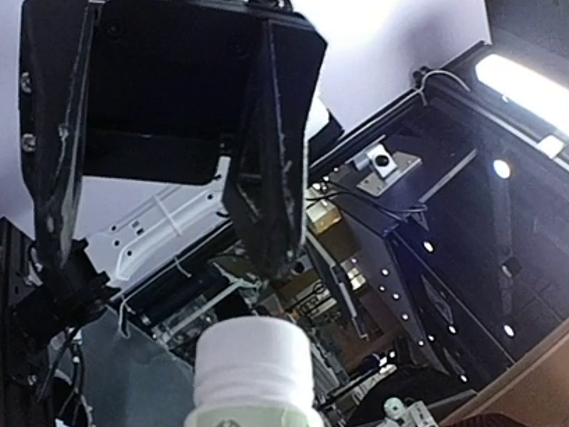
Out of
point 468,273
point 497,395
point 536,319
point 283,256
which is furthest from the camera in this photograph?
point 468,273

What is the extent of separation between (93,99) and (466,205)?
4.882m

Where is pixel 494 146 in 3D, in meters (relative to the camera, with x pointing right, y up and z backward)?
(0.342, 0.110, -0.724)

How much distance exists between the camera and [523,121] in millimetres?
658

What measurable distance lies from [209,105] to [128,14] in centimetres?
4.2

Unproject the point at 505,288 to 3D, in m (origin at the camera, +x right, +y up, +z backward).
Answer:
(2.280, -0.744, -4.515)

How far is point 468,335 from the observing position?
17.935 ft

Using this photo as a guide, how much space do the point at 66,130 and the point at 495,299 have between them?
5.433 m

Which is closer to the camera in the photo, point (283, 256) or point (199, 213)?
point (283, 256)

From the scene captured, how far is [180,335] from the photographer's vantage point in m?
0.967

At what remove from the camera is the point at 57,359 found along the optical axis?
0.531m

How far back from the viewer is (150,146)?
0.163m

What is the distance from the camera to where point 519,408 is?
2.110 meters

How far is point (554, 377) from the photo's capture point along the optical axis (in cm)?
211.5

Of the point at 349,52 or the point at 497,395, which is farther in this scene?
the point at 497,395

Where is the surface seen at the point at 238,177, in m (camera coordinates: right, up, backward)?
(-0.015, 0.012, -0.154)

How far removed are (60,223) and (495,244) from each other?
4857 mm

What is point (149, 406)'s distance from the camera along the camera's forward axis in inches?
28.05

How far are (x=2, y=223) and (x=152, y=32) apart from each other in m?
0.649

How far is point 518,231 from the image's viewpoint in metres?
4.071

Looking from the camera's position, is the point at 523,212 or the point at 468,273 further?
the point at 468,273

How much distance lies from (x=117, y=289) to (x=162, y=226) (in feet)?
0.303

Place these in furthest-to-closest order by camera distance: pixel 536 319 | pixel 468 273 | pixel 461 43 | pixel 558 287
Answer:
pixel 468 273 > pixel 536 319 > pixel 558 287 > pixel 461 43
